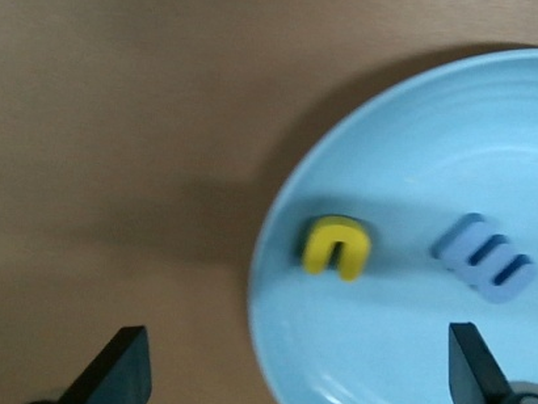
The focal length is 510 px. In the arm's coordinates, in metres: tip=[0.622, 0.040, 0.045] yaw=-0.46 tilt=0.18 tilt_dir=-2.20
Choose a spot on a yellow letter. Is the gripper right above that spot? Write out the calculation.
Yellow letter: pixel (336, 227)
Spot straight below the gripper: (307, 272)
Offset right in the picture ≈ 0.011 m
Offset up in the picture ≈ 0.018 m
Picture right, in the arm's axes = (cos(yaw), sin(yaw)) = (cos(-0.46), sin(-0.46)) = (0.896, -0.444)
Picture up, in the arm's axes = (-sin(yaw), cos(yaw)) = (0.444, 0.896)
Move = offset right * picture right + offset up * picture up = 0.011 * (0.896, -0.444) + 0.018 * (0.444, 0.896) = (0.018, 0.011) m
Goal = tip + move = (0.622, 0.040) + (0.018, 0.011) = (0.640, 0.051) m
Length of the move = sqrt(0.018^2 + 0.011^2) = 0.021 m
Lined up (within 0.02 m)? 0.021 >= 0.02, so no
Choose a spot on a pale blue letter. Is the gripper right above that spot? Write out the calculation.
Pale blue letter: pixel (486, 260)
Spot straight below the gripper: (307, 272)
Offset right in the picture ≈ 0.070 m
Offset up in the picture ≈ 0.003 m
Picture right, in the arm's axes = (cos(yaw), sin(yaw)) = (cos(-0.46), sin(-0.46)) = (0.896, -0.444)
Picture up, in the arm's axes = (-sin(yaw), cos(yaw)) = (0.444, 0.896)
Move = offset right * picture right + offset up * picture up = 0.070 * (0.896, -0.444) + 0.003 * (0.444, 0.896) = (0.064, -0.028) m
Goal = tip + move = (0.622, 0.040) + (0.064, -0.028) = (0.686, 0.012) m
Length of the move = sqrt(0.064^2 + (-0.028)^2) = 0.070 m
Lined up (within 0.02 m)? 0.070 >= 0.02, so no
